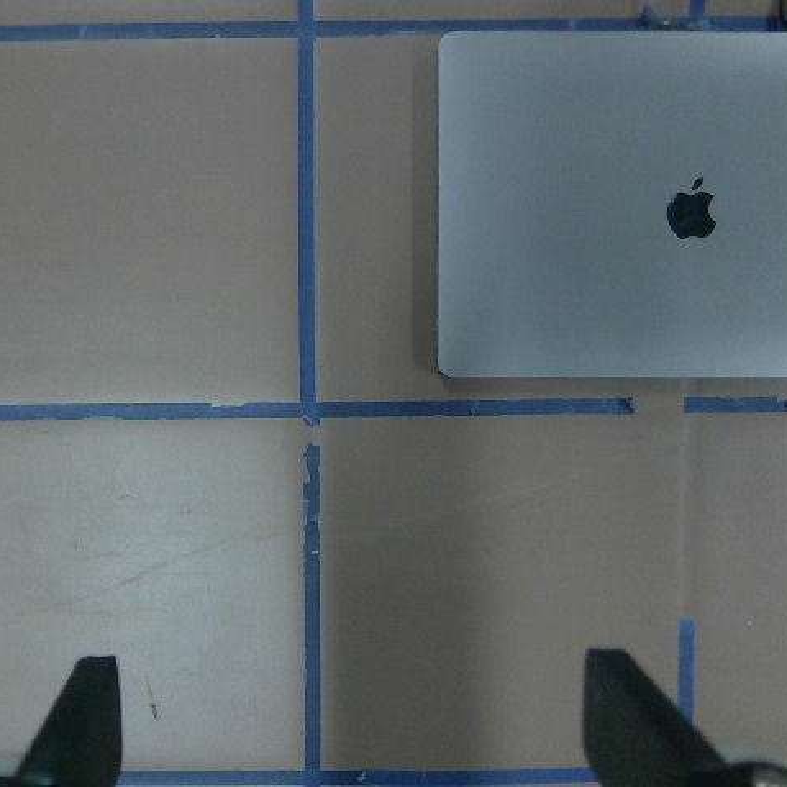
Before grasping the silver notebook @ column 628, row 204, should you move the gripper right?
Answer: yes
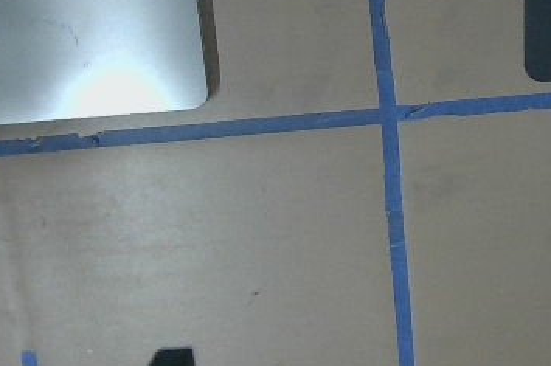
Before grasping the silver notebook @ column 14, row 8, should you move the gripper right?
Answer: no
